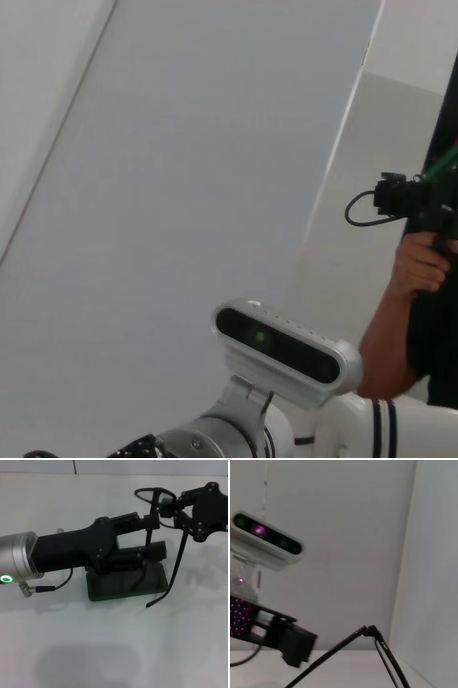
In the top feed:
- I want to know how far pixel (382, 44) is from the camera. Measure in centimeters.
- approximately 180.6 centimeters
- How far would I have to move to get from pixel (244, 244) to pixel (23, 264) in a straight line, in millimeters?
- approximately 307 millimeters
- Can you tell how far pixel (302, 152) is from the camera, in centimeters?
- approximately 83.1 centimeters
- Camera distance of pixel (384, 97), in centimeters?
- approximately 176.8 centimeters
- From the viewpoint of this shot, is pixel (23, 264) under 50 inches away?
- yes
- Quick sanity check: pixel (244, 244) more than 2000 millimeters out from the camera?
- no
